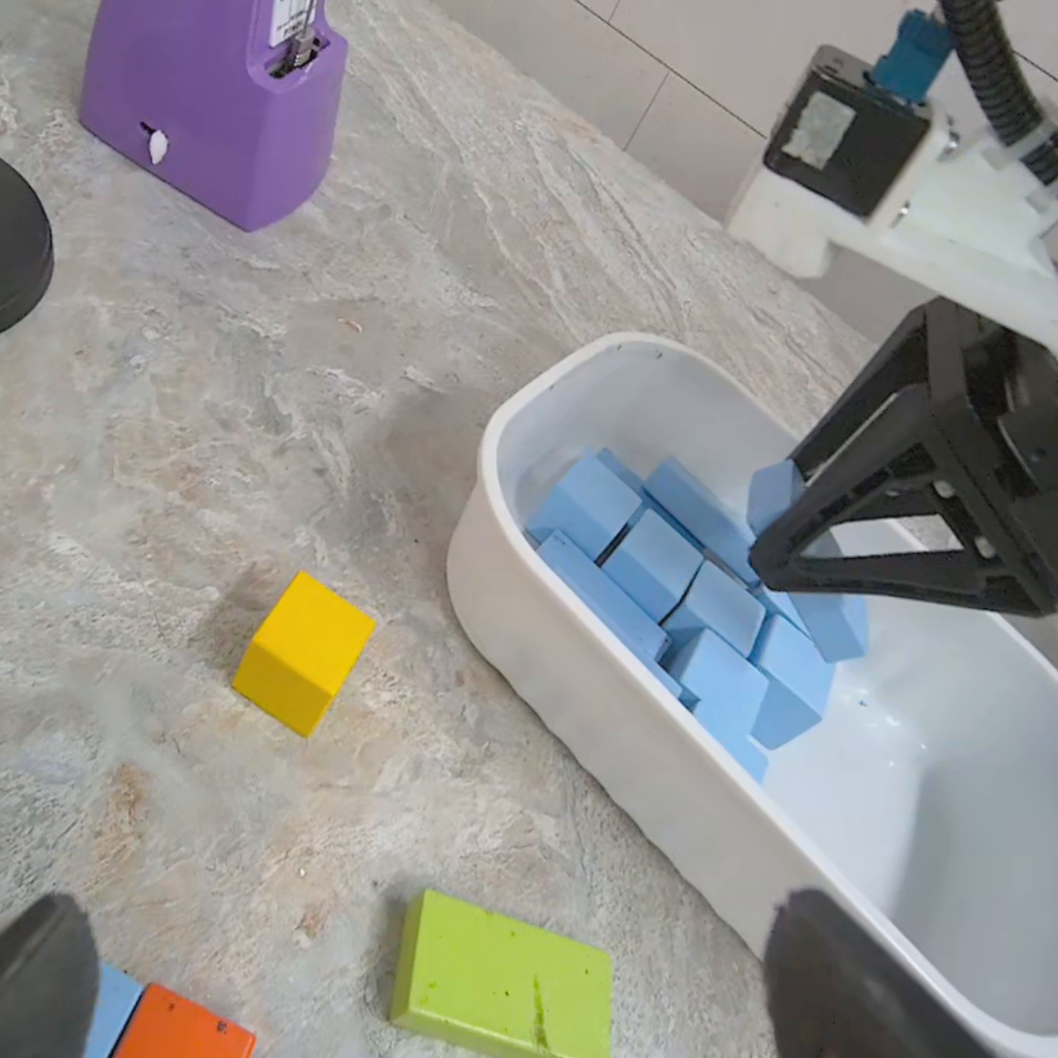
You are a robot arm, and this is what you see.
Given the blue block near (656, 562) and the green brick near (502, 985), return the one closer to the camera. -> the green brick
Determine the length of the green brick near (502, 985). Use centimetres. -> ~6.1cm
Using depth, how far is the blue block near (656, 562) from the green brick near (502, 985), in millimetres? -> ~145mm
